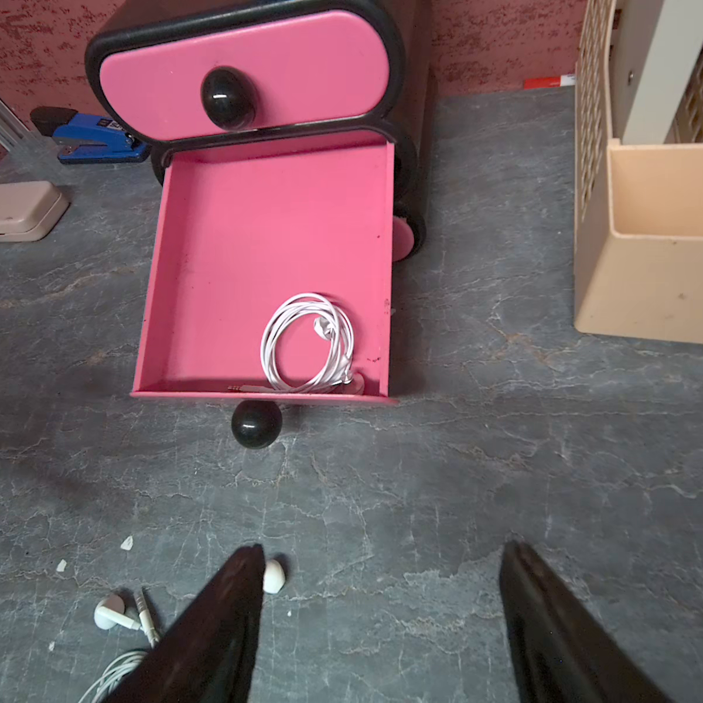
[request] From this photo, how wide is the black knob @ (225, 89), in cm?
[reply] 2.9 cm
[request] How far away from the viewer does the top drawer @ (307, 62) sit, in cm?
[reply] 21.4 cm
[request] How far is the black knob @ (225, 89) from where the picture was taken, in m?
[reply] 0.214 m
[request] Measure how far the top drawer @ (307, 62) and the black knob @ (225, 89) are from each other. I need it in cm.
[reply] 4.6 cm
